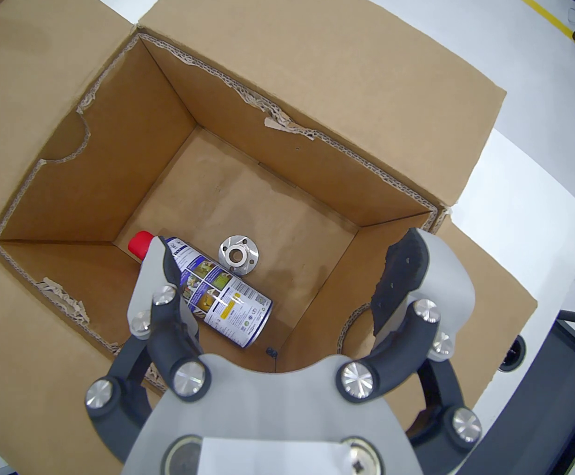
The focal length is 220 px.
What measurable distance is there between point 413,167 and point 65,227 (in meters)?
0.349

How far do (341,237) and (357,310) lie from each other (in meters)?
0.145

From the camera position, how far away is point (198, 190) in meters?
0.318

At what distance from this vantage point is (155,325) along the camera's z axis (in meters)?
0.075

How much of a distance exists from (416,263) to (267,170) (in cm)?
27.2

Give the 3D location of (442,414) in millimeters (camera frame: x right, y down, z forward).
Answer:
(47, 54, 65)

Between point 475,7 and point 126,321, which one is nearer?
point 126,321

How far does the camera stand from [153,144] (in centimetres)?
26.9

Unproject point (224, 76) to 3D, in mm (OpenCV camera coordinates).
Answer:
(-52, -133, 171)

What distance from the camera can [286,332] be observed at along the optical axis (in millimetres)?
316

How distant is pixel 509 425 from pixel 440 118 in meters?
0.485

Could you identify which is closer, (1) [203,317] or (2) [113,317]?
(2) [113,317]

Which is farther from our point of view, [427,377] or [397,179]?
[397,179]

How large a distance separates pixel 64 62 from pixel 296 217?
286 mm

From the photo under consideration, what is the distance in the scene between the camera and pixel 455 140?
167mm

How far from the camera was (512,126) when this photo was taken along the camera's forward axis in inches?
14.82

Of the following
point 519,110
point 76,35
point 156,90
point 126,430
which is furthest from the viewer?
point 519,110

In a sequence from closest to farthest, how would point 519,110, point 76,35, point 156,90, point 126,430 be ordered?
point 126,430, point 76,35, point 156,90, point 519,110

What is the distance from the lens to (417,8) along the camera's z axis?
14.91 inches

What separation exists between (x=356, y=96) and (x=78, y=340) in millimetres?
285

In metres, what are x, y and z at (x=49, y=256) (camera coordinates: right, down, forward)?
(-0.232, 0.019, 0.200)

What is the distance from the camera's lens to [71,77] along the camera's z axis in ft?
0.538

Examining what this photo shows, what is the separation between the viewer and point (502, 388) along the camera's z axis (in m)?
0.324
